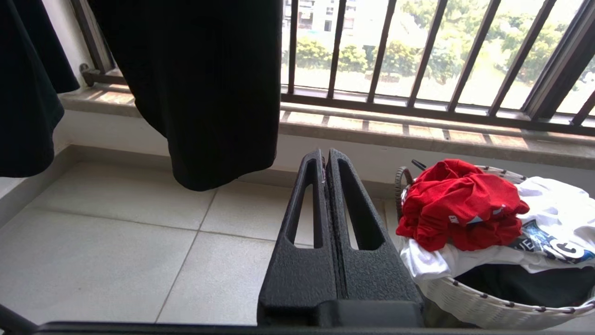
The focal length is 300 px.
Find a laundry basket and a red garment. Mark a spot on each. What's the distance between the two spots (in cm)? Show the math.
Laundry basket: at (476, 307), depth ≈ 51.2 cm
Red garment: at (463, 204), depth ≈ 52.0 cm
Offset across the image ≈ 17.8 cm
Depth offset = 52.0 − 51.2 = 0.8 cm
Distance = √(offset across the image² + depth offset²) = √(17.8² + 0.8²) = 17.8 cm
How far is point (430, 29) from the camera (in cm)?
83.2
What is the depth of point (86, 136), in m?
1.119
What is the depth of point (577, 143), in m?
0.935
